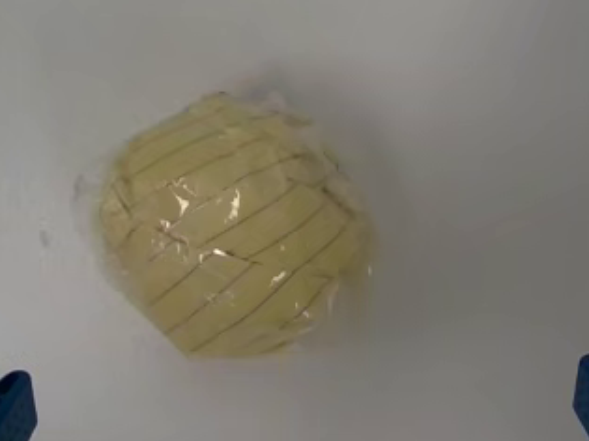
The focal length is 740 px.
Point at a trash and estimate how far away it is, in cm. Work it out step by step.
Position in the image: (234, 225)
Edge pixels: (147, 129), (315, 320)
Size in pixels = sqrt((315 - 147)^2 + (320 - 129)^2) = 254 px
True size ≈ 6.1 cm
Depth = focal length * true size / size in pixels = 740 * 6.1 / 254 = 17.8 cm
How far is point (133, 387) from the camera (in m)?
0.219
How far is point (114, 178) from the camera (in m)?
0.176
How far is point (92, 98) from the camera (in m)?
0.220
